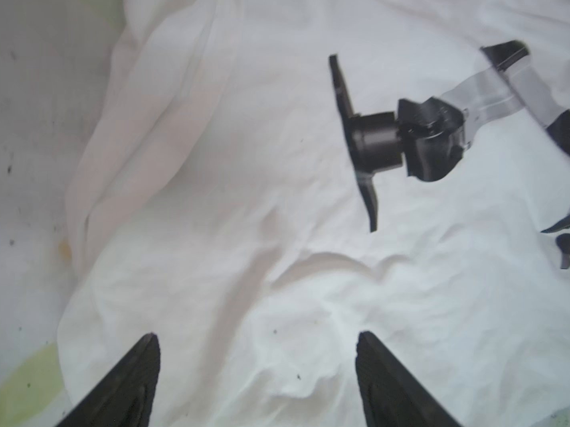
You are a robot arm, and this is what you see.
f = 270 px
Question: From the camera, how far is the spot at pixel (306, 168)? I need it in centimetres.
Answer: 18 centimetres.

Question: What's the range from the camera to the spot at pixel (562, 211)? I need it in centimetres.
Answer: 28 centimetres.

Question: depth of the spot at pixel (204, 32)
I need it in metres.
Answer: 0.15 metres.

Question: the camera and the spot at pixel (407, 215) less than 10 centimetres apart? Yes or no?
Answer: No.

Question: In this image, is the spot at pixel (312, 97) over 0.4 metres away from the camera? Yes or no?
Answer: No.

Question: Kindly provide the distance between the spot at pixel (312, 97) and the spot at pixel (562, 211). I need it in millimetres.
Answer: 264 millimetres.

